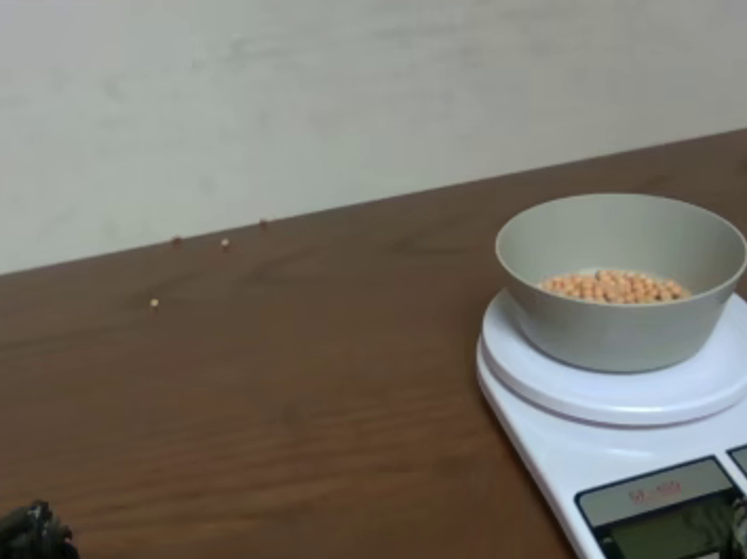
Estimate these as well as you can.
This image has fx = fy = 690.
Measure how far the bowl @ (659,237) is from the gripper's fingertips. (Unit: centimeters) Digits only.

32.3

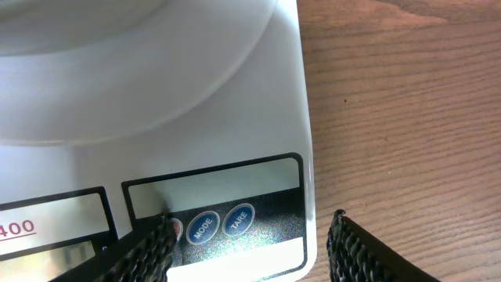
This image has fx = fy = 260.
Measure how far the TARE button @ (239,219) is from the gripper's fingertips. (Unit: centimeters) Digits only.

0.8

